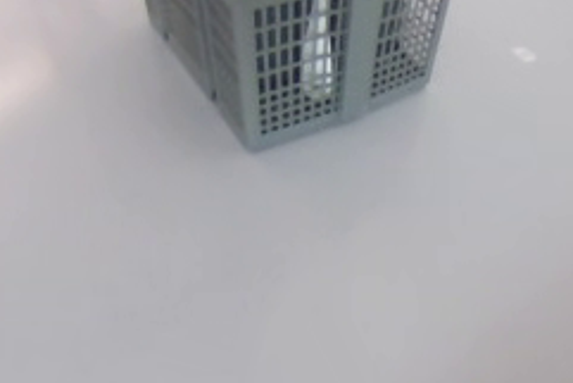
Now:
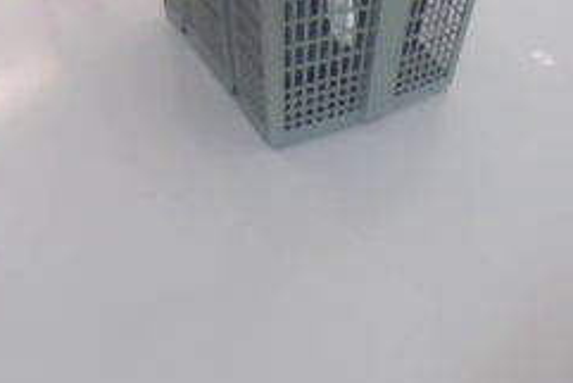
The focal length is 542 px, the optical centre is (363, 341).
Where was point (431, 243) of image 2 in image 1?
[407, 242]
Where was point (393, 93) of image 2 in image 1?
[369, 94]
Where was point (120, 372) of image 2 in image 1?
[103, 373]
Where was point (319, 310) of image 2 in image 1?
[295, 310]
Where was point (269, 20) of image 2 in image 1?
[240, 28]
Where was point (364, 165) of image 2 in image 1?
[342, 166]
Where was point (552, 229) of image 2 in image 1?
[530, 226]
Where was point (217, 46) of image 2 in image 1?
[197, 52]
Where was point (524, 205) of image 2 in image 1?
[501, 202]
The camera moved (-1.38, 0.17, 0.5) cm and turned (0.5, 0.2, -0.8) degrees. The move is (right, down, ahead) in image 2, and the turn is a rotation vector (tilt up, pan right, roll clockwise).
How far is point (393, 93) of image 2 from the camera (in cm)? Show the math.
Match in image 1: (369, 94)
Lens distortion: too large to triangulate
Depth by eye ≈ 32.1 cm
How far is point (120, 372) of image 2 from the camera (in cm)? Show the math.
Match in image 1: (103, 373)
Lens distortion: too large to triangulate
Depth by eye ≈ 24.8 cm
